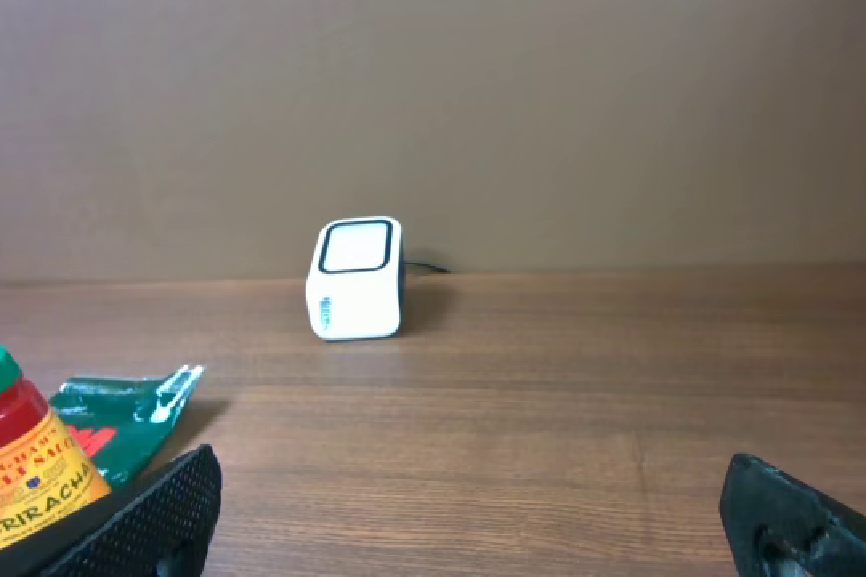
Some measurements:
Input: After a vertical cut through the gripper's center, which piece, left or right, should I keep to hold on to the bottle @ [32, 480]?
Output: Left.
Input: Is it false that the green packet @ [117, 414] is closer to the camera than the bottle @ [32, 480]?
Output: Yes.
Input: If you kept only the pixel columns with index below width / 2, would the bottle @ [32, 480] still be visible?
Output: Yes.
